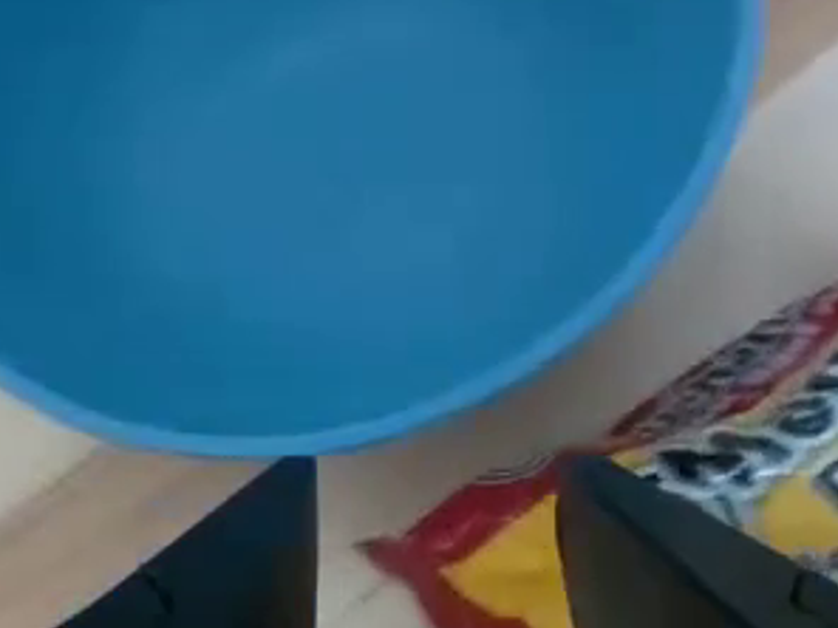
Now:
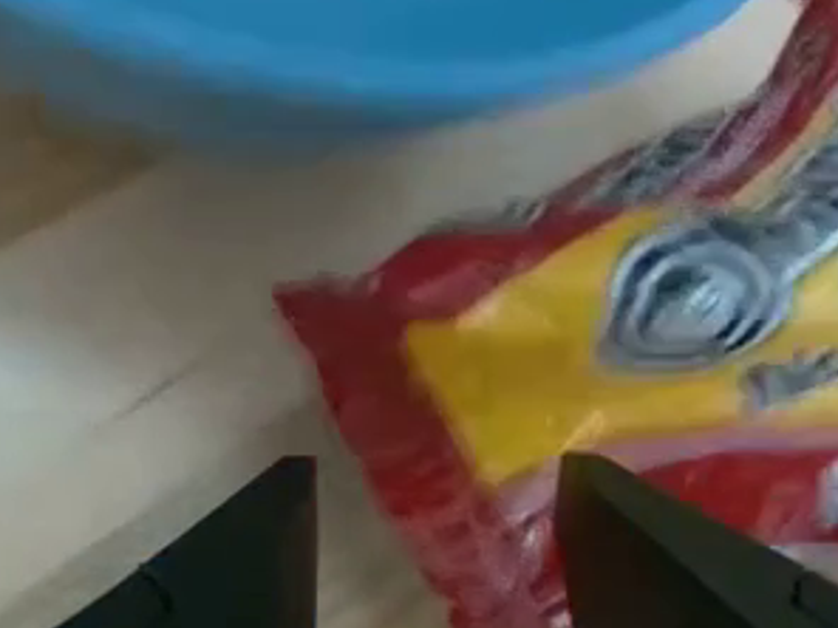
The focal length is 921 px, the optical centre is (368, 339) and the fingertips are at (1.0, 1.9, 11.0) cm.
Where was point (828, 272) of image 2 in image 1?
[795, 483]
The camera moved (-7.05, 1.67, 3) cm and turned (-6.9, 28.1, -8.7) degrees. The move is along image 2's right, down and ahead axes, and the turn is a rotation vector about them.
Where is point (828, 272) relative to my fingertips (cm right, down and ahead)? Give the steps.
Match in image 1: (795, 483)
Lens distortion: small
Corrected for the turn = (795, 483) rotated by (6.9, -28.1, 8.7) degrees = (300, 386)
Disparity in x = 300 - 828 = -528 px
Pixels from centre = 300 - 368 = -68 px
Depth = (focal length * move right - pixels from centre * move ahead) / disparity = (921 * (-7.05) - (-68) * 3) / (-528) = (-6493.05 - (-204)) / (-528) = -6289.05 / (-528) = 11.9 cm
Right of the camera = (x - centre x) * depth / focal length = (828 - 368) * 11.9 / 921 = 5.9 cm
Down from the camera = (y - centre y) * depth / focal length = (272 - 339) * 11.9 / 921 = -0.9 cm
From the fingertips = (right, down, depth) - fingertips = (5.9, -0.9, 11.9) - (1.0, 1.9, 11.0) = (4.9, -2.8, 0.9) cm
Between the fingers? no
